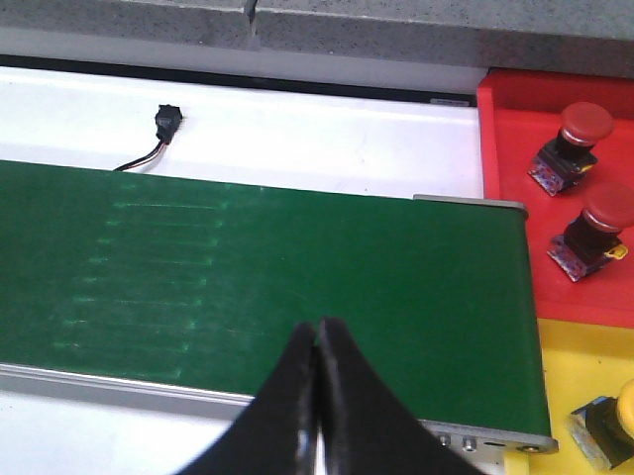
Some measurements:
Q: With a reach of 8 inches from the fingertips, would the gripper be unable to touch the small black connector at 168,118 without moving the arm? Reply YES or NO.
A: YES.
Q: Would a straight-line move of 7.4 inches from the gripper's fingertips be enough to reach the red-capped button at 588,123? Reply YES or NO.
A: NO.
Q: From the camera's view, to reach the small black connector, which way must the yellow tray at 588,358 travel horizontally?
A: Left.
Q: Seen from the wrist camera, is moving the red tray at 520,103 toward the small black connector a move to the right or to the left?
A: Left.
Q: gripper goes 10 inches forward, fingertips short of the yellow tray at 588,358? Reply YES or NO.
A: NO.
